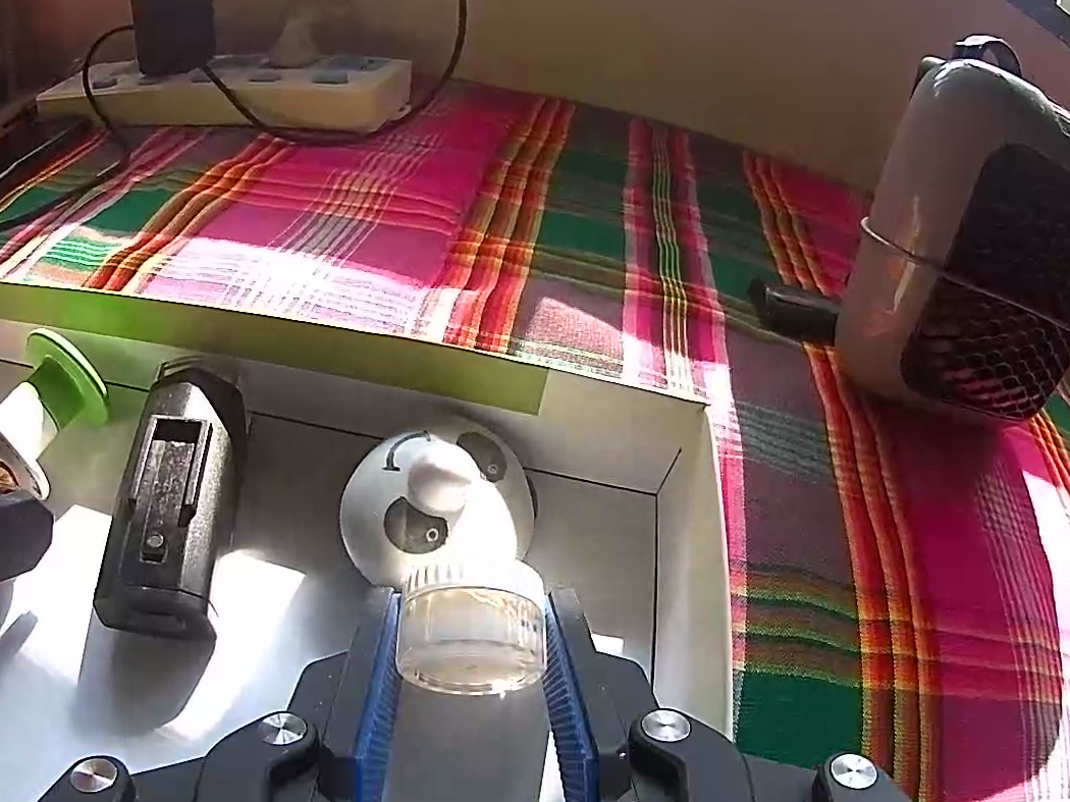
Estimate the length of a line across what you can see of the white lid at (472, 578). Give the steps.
Real span ≈ 2.5 cm
Endpoints: (409, 575), (543, 583)
Span in the image = √((543 - 409)² + (583 - 575)²) = 134 px
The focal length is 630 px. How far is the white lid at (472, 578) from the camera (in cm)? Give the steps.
Depth = focal length · real span / span in the image = 630 · 2.5 / 134 = 11.8 cm
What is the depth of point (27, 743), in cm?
10.0
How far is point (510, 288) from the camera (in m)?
0.214
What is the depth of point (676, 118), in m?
0.367
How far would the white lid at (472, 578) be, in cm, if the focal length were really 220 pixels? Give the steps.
Depth = focal length · real span / span in the image = 220 · 2.5 / 134 = 4.1 cm
